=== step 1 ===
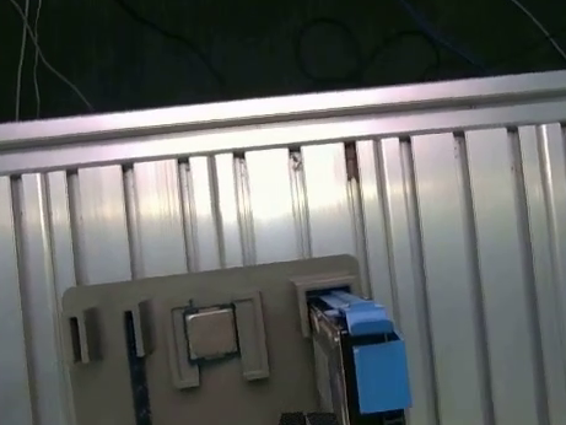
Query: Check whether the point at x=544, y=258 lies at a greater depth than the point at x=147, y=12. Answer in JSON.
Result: {"answer": false}
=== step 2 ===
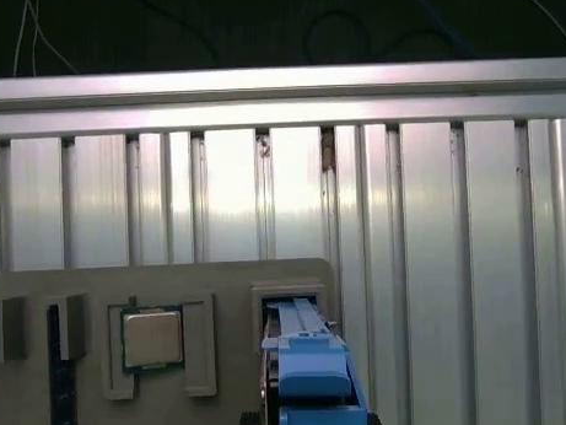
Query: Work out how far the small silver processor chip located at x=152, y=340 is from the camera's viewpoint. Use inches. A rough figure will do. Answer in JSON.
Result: {"answer_in": 11}
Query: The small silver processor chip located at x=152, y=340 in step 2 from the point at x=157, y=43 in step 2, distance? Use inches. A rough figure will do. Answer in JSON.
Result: {"answer_in": 40}
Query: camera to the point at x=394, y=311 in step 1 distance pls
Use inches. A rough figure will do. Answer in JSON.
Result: {"answer_in": 14}
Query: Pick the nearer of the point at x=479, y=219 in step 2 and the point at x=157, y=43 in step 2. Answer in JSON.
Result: {"answer": "point at x=479, y=219 in step 2"}
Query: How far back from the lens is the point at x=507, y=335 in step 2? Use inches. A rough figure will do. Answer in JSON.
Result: {"answer_in": 12}
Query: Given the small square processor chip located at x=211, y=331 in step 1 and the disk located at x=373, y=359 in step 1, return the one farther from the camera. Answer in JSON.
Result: {"answer": "small square processor chip"}
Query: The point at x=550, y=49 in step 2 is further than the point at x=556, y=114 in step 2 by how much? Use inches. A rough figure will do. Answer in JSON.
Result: {"answer_in": 35}
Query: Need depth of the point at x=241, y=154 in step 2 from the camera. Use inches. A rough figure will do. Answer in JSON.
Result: {"answer_in": 12}
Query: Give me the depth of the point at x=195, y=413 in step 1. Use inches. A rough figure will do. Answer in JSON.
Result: {"answer_in": 13}
